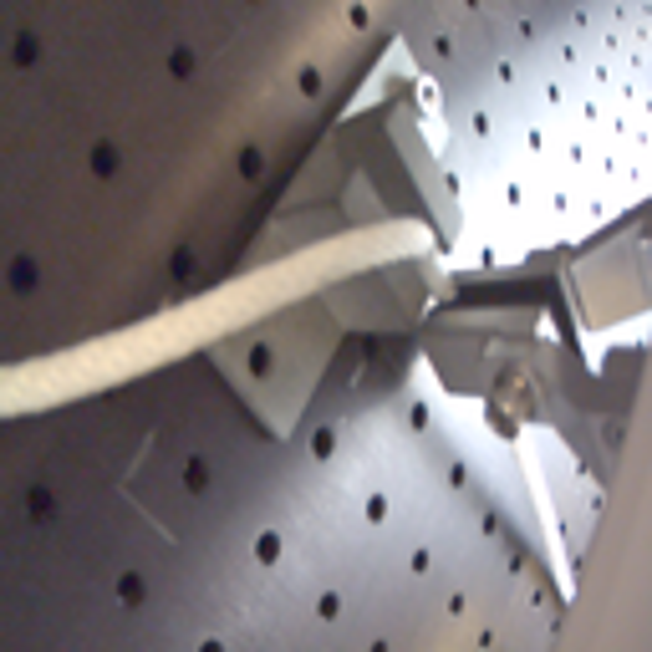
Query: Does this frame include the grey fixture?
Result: yes
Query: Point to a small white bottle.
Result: not found
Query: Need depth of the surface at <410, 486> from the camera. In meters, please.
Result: 0.156 m
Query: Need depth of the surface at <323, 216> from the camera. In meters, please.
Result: 0.108 m
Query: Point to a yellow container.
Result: not visible
